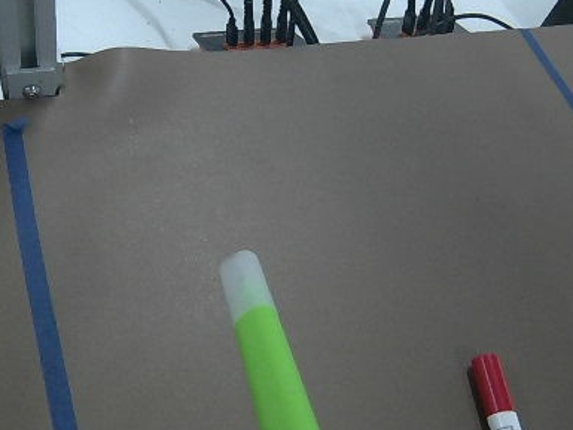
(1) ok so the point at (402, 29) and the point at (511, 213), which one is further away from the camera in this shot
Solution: point at (402, 29)
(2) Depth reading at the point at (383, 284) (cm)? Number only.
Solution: 39.1
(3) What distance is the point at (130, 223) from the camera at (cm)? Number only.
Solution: 37.3
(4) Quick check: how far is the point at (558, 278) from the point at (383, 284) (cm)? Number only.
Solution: 11.8
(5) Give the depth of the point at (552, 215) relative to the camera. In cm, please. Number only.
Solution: 45.5
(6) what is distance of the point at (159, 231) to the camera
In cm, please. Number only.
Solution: 37.5
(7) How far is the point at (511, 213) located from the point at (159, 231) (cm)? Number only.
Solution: 22.5
